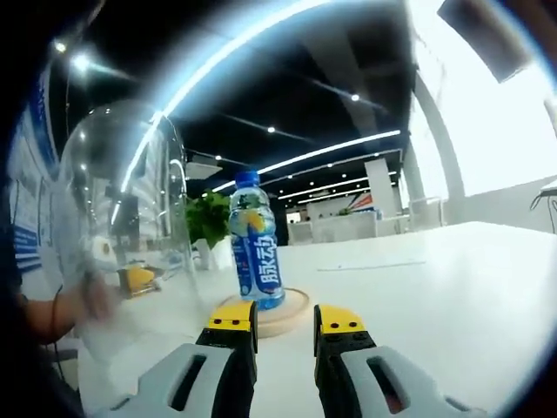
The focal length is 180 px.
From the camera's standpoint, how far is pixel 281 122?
10.169 feet

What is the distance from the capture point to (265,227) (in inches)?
10.03

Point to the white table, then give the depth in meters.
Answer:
(435, 287), 0.200 meters

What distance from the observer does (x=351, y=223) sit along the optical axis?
1164 millimetres

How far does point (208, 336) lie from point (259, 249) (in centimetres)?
18.3

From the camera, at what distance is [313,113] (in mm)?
2934

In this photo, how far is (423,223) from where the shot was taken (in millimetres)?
1662

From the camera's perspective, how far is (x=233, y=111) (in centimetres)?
258.1

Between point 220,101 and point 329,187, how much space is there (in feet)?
12.05

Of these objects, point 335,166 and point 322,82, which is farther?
point 335,166

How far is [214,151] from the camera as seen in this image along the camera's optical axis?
11.745 feet

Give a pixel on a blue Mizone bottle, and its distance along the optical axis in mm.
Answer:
(255, 252), 246 mm

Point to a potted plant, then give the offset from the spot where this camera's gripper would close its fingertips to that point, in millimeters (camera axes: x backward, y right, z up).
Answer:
[207,218], offset (-501, -297, 42)

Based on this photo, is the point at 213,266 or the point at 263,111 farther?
the point at 263,111

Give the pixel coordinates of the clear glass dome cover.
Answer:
[122, 218]

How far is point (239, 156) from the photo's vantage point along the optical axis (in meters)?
3.97

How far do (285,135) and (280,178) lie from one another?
182.7cm

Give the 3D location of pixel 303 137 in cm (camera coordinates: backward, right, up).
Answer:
(-363.4, 36.4, 163.0)

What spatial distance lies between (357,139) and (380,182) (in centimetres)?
161.4

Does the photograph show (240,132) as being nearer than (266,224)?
No

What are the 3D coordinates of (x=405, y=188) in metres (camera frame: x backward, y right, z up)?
(-4.668, 3.579, 0.781)
